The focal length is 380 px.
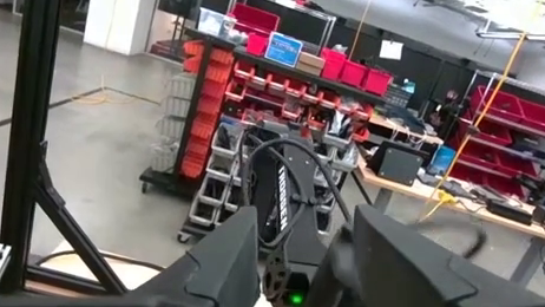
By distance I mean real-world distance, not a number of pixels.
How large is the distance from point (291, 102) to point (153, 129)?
2177 mm

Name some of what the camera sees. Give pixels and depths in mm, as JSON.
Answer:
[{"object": "red bins", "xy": [347, 64], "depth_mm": 2128}]

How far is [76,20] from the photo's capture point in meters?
5.582

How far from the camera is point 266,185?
591mm

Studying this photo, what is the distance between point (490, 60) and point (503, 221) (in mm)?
3558

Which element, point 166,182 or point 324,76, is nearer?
point 324,76

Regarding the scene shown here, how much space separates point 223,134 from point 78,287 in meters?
1.700

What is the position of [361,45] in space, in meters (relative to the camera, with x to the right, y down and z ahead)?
(1.116, -1.356, 4.833)

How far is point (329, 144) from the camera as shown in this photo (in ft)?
7.272

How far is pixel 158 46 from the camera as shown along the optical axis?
18.555ft

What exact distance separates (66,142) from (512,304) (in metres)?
3.454

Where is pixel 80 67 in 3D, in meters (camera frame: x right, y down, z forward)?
(-2.602, -1.159, 5.125)

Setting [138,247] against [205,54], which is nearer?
[138,247]

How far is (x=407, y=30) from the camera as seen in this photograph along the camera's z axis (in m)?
5.092

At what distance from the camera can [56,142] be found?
9.840ft

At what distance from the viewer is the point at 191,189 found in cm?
272.6

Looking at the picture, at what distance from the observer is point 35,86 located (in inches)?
20.45
